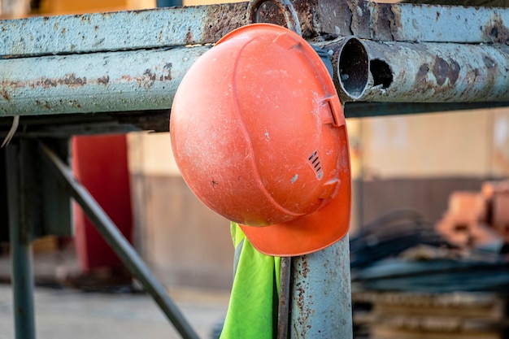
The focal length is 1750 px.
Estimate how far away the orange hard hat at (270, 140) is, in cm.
208.7
